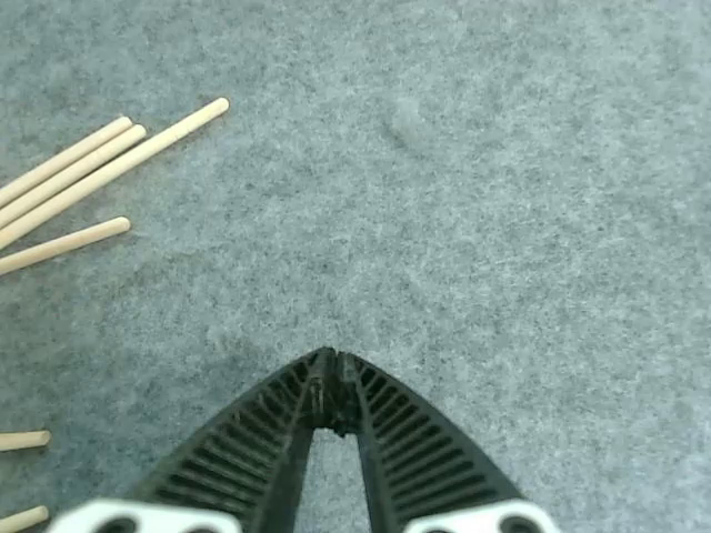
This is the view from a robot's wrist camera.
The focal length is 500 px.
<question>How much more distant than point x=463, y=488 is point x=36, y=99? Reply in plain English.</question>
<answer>From the camera, point x=36, y=99 is more distant than point x=463, y=488 by 5.2 inches.</answer>
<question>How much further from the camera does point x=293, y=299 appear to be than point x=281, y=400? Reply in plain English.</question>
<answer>Behind point x=281, y=400, at a greater camera distance, sits point x=293, y=299, by 2.5 inches.</answer>
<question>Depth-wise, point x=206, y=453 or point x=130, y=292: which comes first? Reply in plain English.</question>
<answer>Looking at point x=206, y=453 and point x=130, y=292, what sits nearer the lens is point x=206, y=453.</answer>
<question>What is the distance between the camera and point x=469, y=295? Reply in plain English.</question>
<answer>Seen from the camera, point x=469, y=295 lies at a depth of 6.7 inches.</answer>
